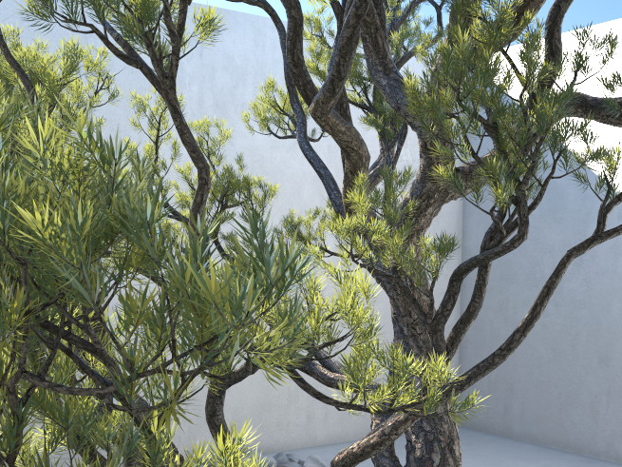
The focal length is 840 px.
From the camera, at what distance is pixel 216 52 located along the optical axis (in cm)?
515

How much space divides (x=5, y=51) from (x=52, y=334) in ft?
3.22

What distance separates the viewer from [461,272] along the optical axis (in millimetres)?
1598

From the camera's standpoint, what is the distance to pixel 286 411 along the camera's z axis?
5410mm

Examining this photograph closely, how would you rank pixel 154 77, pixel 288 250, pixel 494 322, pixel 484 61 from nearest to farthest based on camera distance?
pixel 288 250 < pixel 154 77 < pixel 484 61 < pixel 494 322

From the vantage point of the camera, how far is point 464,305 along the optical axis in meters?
6.33

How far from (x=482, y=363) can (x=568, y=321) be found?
4225 mm

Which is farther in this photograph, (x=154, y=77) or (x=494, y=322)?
(x=494, y=322)

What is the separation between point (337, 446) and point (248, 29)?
2.74m

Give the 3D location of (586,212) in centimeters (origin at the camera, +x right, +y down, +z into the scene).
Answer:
(177, -13, 552)

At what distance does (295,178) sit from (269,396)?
1.41m

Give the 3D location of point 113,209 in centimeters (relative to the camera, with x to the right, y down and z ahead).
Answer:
(-13, -2, 54)

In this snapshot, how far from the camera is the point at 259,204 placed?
104 inches

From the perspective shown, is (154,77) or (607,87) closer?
(154,77)

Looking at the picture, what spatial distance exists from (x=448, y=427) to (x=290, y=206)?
11.2 ft

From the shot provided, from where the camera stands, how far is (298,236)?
8.01 feet

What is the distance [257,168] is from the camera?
209 inches

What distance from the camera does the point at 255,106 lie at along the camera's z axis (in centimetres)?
273

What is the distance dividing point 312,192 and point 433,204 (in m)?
3.51

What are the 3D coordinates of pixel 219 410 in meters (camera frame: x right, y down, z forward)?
(-0.15, 0.28, 1.32)

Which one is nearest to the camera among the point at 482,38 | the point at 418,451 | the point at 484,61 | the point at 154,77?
the point at 154,77

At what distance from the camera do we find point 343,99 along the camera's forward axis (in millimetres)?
1865
